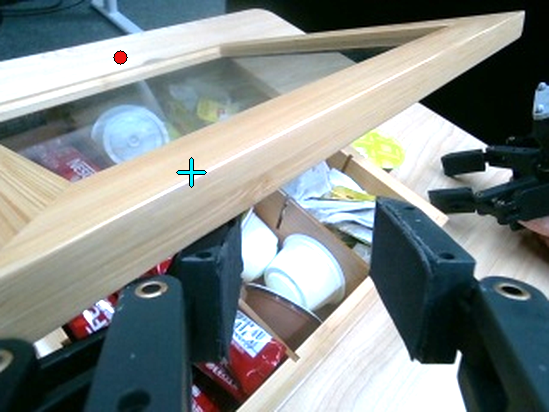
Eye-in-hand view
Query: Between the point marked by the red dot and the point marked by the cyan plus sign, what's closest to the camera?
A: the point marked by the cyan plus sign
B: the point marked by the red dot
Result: A: the point marked by the cyan plus sign
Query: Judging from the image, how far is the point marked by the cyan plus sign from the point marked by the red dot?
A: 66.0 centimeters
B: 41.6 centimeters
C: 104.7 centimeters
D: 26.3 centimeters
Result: B: 41.6 centimeters
